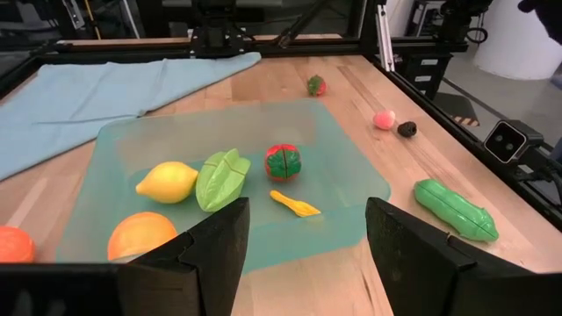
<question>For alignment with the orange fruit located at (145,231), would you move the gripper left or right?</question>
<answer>left</answer>
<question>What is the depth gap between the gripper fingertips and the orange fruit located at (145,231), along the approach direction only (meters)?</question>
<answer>0.090 meters</answer>
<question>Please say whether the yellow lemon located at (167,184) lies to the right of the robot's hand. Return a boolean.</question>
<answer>false</answer>
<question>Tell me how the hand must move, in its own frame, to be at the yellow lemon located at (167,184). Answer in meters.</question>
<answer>left 0.128 meters; down 0.065 meters; forward 0.164 meters</answer>
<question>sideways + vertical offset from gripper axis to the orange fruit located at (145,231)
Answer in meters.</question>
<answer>left 0.117 meters; down 0.070 meters</answer>
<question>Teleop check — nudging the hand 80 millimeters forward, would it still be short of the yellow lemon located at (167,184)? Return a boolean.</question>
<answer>true</answer>
